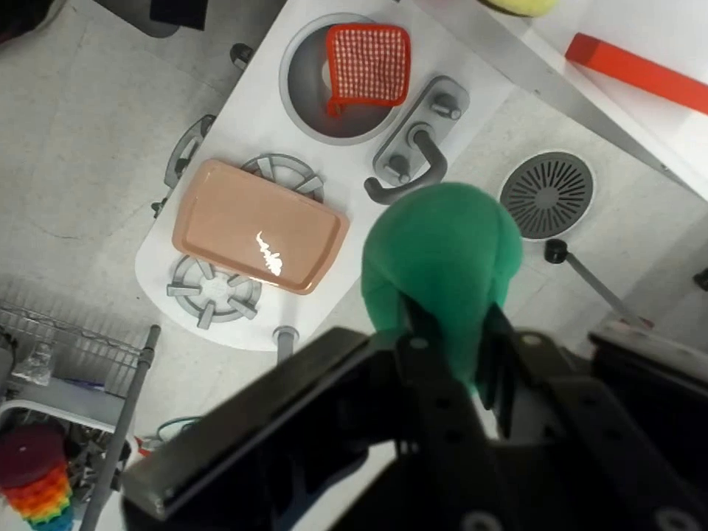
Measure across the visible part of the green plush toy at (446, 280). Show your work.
Physical size ≈ 4.4 cm
Endpoints: (362, 255), (506, 299)
Size in pixels = √((506 − 362)² + (299 − 255)²) = 151 px
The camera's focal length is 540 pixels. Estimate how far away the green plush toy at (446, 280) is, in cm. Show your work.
Distance = focal length × physical size ÷ size in pixels = 540 × 4.4 ÷ 151 = 15.7 cm
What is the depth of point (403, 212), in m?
0.159
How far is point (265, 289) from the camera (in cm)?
81.8
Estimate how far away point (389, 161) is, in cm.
71.9
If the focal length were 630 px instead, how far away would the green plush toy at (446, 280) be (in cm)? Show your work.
Distance = focal length × physical size ÷ size in pixels = 630 × 4.4 ÷ 151 = 18.4 cm
